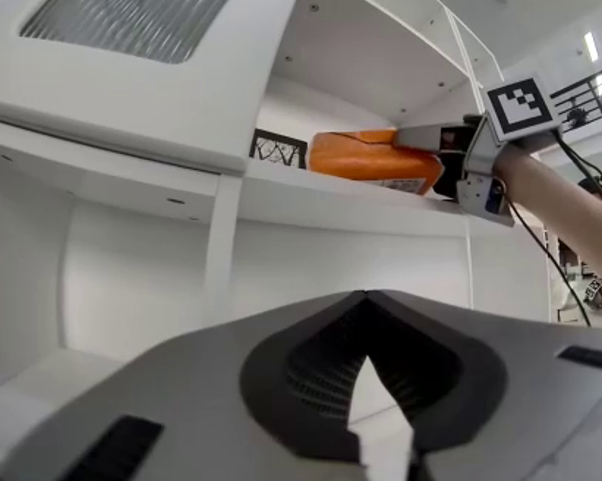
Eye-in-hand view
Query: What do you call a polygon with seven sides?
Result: A heptagon
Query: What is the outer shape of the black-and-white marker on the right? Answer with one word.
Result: Square
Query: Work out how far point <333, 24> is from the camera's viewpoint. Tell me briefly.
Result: Roughly 24.5 cm from the viewpoint.
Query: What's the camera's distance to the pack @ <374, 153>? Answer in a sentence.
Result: The pack @ <374, 153> sits about 24.3 cm away.
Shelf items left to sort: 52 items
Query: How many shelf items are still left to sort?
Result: There are 52 items left to sort.
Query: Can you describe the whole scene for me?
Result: A white shelving unit fills most of the view, with an orange pack and a small black-patterned item on one shelf. Another gripper carrying a black-and-white marker reaches in from the right, with an arm behind it. The grey and black parts of your own gripper take up the bottom of the view.
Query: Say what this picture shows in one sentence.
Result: An orange pack is held by a gripper on a white shelf, seen from a wrist or hand-held camera.
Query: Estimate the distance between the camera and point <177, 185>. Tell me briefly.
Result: Roughly 13.1 cm from the viewpoint.
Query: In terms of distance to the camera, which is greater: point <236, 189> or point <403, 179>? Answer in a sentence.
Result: I'd go with point <403, 179>.
